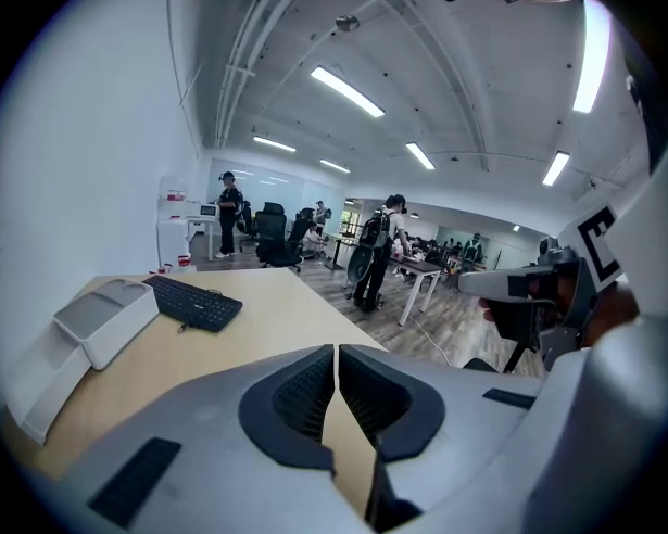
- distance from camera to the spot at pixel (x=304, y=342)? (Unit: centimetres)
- 41.3 centimetres, roughly.
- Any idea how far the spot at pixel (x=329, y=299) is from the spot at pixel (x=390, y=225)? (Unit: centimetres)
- About 121.8 centimetres, straight-line.
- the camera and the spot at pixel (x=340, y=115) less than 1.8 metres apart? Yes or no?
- No.
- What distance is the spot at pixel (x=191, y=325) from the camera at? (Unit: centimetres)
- Estimated at 34.0 centimetres.
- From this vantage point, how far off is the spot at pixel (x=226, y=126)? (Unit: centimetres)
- Estimated at 228.7 centimetres.
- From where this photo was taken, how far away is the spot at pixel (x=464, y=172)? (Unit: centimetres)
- Maybe 321.9 centimetres.
